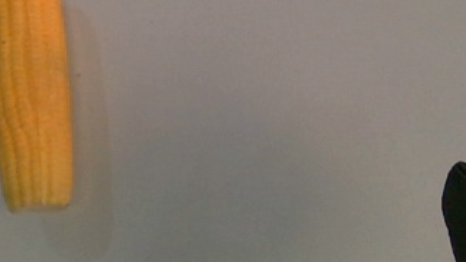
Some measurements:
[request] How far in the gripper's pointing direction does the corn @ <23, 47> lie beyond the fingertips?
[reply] 21.3 centimeters.
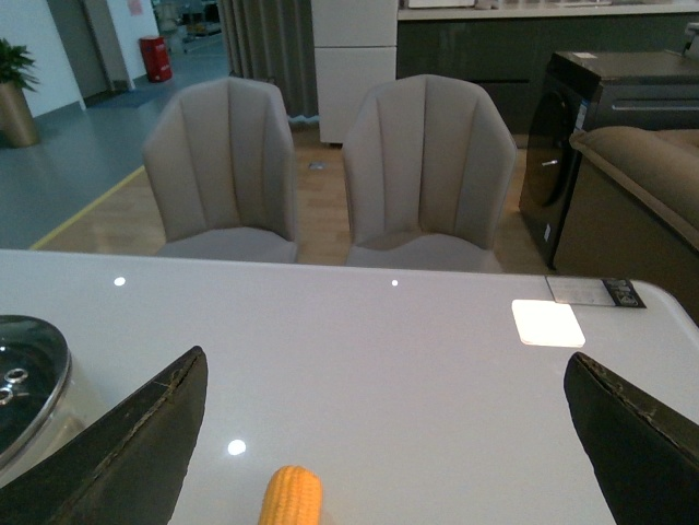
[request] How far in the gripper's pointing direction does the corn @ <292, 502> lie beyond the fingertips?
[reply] 13.8 centimeters.
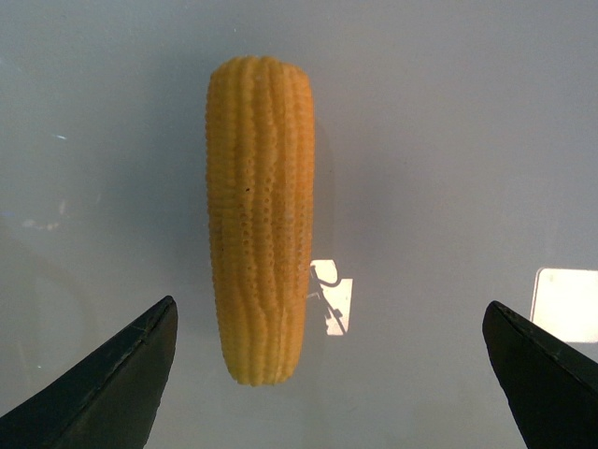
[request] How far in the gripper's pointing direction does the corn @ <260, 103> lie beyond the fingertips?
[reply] 8.7 centimeters.
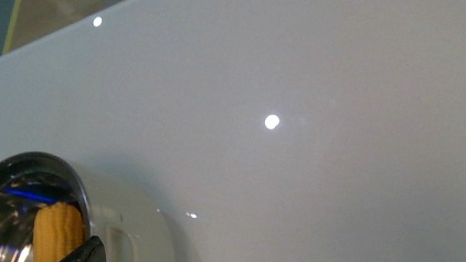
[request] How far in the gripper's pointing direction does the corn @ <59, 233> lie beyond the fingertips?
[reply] 27.0 centimeters.
